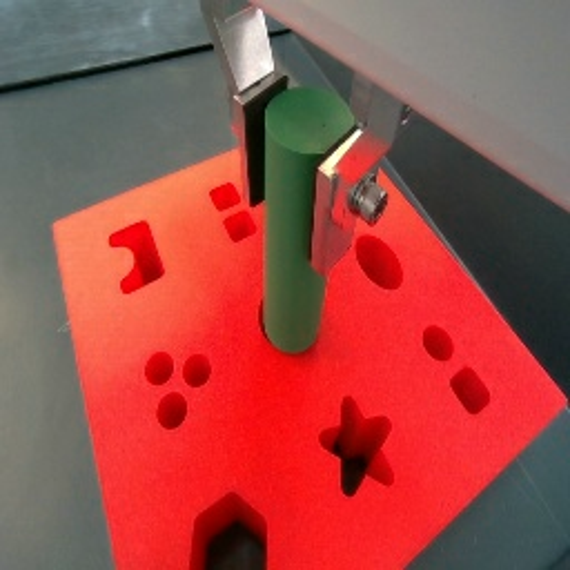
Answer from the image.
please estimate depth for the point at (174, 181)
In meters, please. 0.254 m
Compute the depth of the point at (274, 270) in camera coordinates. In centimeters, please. 15.4 cm
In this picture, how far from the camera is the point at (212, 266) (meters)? 0.219 m
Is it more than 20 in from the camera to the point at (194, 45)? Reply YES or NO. NO
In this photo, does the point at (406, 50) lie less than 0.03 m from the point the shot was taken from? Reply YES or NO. NO
